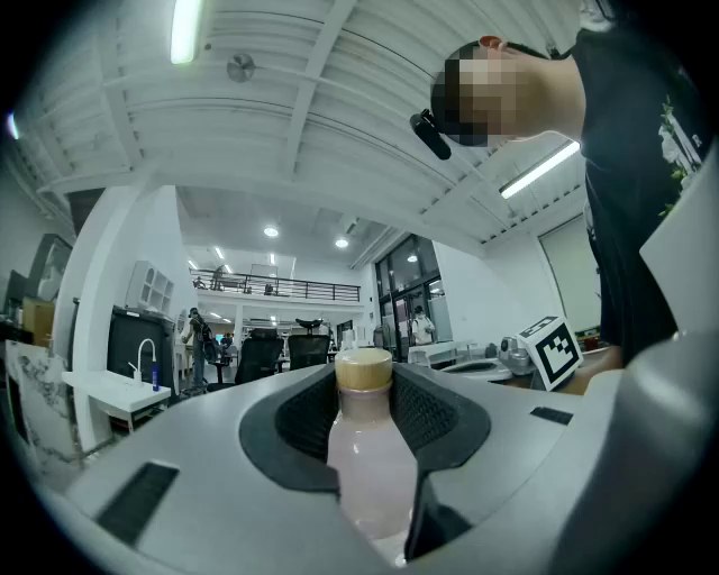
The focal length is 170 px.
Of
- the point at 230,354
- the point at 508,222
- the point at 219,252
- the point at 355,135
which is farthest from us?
the point at 219,252

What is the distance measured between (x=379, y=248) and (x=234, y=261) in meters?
7.096

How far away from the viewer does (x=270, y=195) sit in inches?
61.90

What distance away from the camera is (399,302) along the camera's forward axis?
248.39 inches

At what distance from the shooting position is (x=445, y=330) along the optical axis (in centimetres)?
439.2

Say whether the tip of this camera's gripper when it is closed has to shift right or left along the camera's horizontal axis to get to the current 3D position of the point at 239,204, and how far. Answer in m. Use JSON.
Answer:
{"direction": "left", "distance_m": 4.322}

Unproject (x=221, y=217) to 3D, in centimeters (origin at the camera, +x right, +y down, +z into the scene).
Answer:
(-540.4, -263.3, 529.3)

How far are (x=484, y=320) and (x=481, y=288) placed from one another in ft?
2.343

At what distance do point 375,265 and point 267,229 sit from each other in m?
4.860

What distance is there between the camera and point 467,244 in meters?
2.900

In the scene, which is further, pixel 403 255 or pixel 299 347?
pixel 403 255

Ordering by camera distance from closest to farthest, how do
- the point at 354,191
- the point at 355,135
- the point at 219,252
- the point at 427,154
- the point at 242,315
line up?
1. the point at 355,135
2. the point at 427,154
3. the point at 354,191
4. the point at 242,315
5. the point at 219,252

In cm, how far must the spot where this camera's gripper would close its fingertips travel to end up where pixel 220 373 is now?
200.7

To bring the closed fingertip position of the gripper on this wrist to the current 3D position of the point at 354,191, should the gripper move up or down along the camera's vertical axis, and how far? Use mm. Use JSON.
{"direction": "up", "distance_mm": 1132}

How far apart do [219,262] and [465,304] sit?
34.423ft

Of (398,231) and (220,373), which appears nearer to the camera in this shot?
(220,373)

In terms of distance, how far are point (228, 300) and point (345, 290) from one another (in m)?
5.020

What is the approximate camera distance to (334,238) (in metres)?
7.306

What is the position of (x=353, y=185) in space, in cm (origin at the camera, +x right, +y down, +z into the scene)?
(-8.1, -115.4, 181.6)

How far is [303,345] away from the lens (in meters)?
2.020

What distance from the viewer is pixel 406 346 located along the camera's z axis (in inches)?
225.72

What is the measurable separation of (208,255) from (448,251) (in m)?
10.127

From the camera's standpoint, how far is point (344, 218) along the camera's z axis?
6.022 meters

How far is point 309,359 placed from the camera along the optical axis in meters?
1.931

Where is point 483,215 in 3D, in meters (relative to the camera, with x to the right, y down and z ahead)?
(2.031, -1.147, 2.322)

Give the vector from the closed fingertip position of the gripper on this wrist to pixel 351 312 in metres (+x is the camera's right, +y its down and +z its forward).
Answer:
(-0.429, 1.243, 7.568)

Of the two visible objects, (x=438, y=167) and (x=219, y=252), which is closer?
(x=438, y=167)
